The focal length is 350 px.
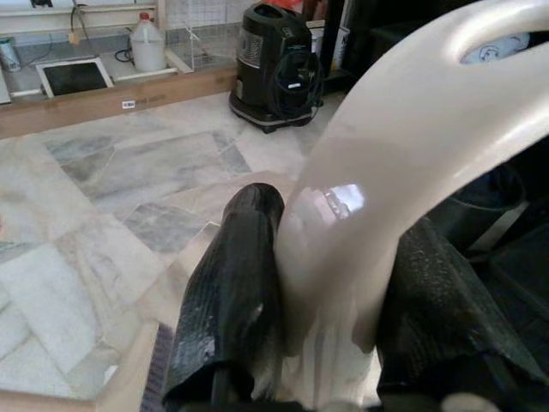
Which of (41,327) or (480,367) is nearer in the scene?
(480,367)

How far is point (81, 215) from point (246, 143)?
0.62m

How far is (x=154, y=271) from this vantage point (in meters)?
0.88

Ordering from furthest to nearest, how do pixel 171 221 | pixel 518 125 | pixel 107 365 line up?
pixel 171 221 → pixel 107 365 → pixel 518 125

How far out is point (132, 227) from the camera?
975 millimetres

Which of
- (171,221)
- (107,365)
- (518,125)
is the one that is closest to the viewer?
(518,125)

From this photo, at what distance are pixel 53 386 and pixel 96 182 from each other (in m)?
0.61

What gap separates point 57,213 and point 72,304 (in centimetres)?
31.3

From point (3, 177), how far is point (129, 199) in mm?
400

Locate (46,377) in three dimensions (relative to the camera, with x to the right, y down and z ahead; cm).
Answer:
(-45.2, 35.1, 68.6)

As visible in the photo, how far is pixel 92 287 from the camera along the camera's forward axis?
833 millimetres

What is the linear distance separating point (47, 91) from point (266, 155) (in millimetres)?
865

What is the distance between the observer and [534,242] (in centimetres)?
80.0

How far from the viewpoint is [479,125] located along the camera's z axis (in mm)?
72

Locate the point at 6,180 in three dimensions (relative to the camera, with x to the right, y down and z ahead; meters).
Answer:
(-0.818, -0.058, 1.054)

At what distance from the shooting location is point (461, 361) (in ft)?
0.25

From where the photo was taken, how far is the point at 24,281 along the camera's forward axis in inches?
32.55

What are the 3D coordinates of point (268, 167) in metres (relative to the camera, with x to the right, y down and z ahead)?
(-0.022, -0.114, 1.227)

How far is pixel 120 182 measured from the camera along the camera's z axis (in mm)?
1103

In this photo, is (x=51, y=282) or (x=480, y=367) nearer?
(x=480, y=367)

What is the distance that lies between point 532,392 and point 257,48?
1.30 m

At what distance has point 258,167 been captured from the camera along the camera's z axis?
4.010ft

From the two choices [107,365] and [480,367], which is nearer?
[480,367]
